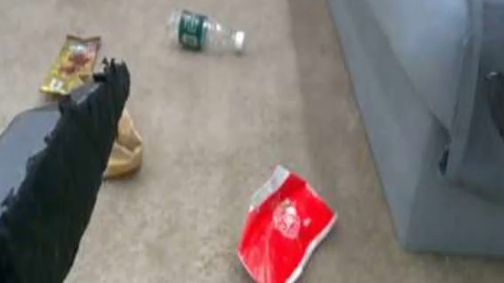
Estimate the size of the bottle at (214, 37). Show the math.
Real span ≈ 17.9 cm
Edge pixels: (167, 24), (244, 45)
Span in pixels = √((244 - 167)² + (45 - 24)²) = 80 px
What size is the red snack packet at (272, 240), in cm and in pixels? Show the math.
Real span ≈ 14.0 cm
Edge pixels: (250, 274), (309, 186)
Span in pixels = √((309 - 250)² + (274 - 186)²) = 106 px
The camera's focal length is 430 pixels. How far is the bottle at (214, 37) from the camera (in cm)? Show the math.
Distance = focal length · real span / span in pixels = 430 · 17.9 / 80 = 96.2 cm
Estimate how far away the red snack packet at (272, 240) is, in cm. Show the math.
Distance = focal length · real span / span in pixels = 430 · 14.0 / 106 = 56.8 cm
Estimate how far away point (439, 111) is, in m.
0.49
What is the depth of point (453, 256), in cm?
61.5
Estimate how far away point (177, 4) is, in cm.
116.4
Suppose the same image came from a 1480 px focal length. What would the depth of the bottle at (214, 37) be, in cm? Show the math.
Distance = focal length · real span / span in pixels = 1480 · 17.9 / 80 = 331.1 cm
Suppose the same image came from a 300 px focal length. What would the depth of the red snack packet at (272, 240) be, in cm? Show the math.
Distance = focal length · real span / span in pixels = 300 · 14.0 / 106 = 39.6 cm
